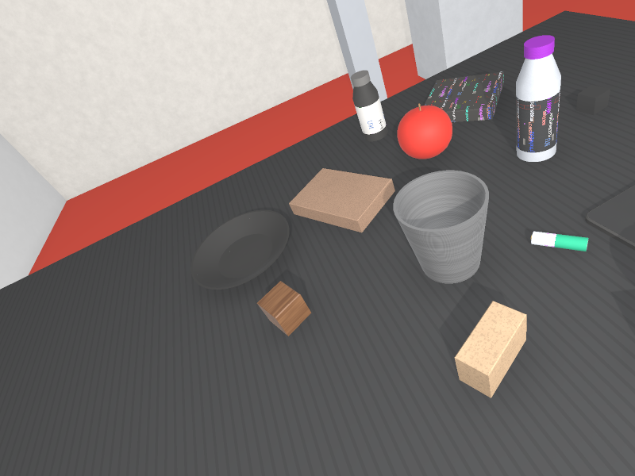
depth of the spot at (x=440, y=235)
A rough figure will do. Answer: 36 cm.
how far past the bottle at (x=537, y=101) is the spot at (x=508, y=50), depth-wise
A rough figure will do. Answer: 30 cm.
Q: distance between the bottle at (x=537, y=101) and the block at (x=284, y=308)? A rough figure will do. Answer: 38 cm.
